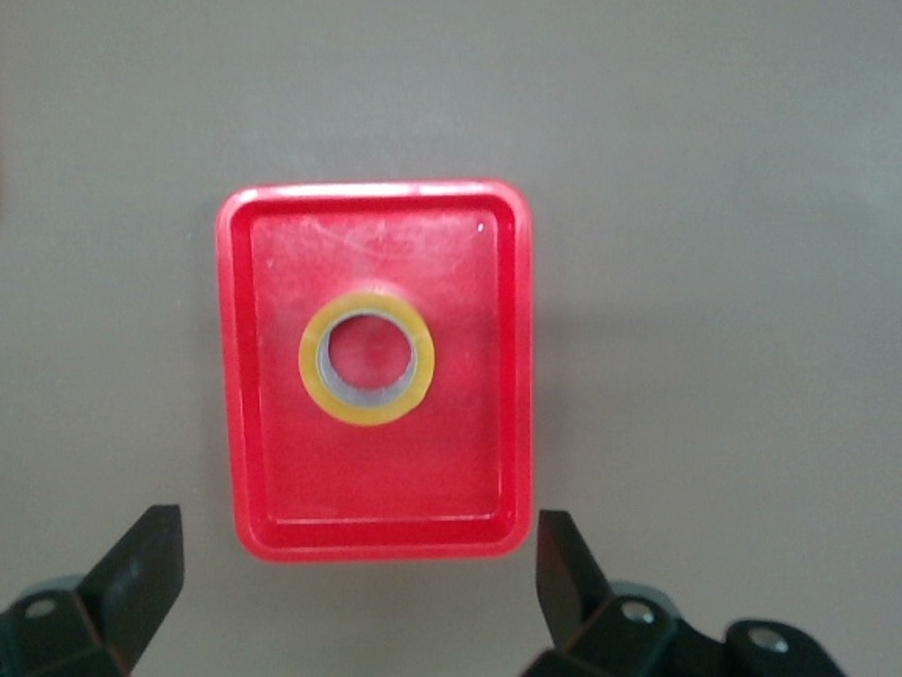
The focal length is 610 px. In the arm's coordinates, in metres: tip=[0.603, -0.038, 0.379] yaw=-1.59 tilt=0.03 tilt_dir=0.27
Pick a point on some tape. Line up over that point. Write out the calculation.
Tape: pixel (366, 358)
Spot straight below the gripper: (393, 334)
Error right in the picture: about -0.025 m
Error up in the picture: about -0.021 m
Picture right, in the arm's axes = (cos(yaw), sin(yaw)) = (cos(-1.59), sin(-1.59)) = (-0.019, -1.000)
Picture up, in the arm's axes = (-sin(yaw), cos(yaw)) = (1.000, -0.019)
Move = error right * picture right + error up * picture up = -0.025 * (-0.019, -1.000) + (-0.021) * (1.000, -0.019) = (-0.021, 0.025) m
Target = tip + move = (0.603, -0.038) + (-0.021, 0.025) = (0.582, -0.013) m
Length of the move = sqrt((-0.021)^2 + 0.025^2) = 0.033 m
Lined up before moving (within 0.02 m)? 0.033 >= 0.02, so no
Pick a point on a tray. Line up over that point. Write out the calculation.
Tray: pixel (260, 474)
Spot straight below the gripper: (393, 334)
Error right in the picture: about -0.124 m
Error up in the picture: about -0.126 m
Picture right, in the arm's axes = (cos(yaw), sin(yaw)) = (cos(-1.59), sin(-1.59)) = (-0.019, -1.000)
Picture up, in the arm's axes = (-sin(yaw), cos(yaw)) = (1.000, -0.019)
Move = error right * picture right + error up * picture up = -0.124 * (-0.019, -1.000) + (-0.126) * (1.000, -0.019) = (-0.124, 0.126) m
Target = tip + move = (0.603, -0.038) + (-0.124, 0.126) = (0.479, 0.088) m
Length of the move = sqrt((-0.124)^2 + 0.126^2) = 0.177 m
Lined up before moving (within 0.02 m)? 0.177 >= 0.02, so no
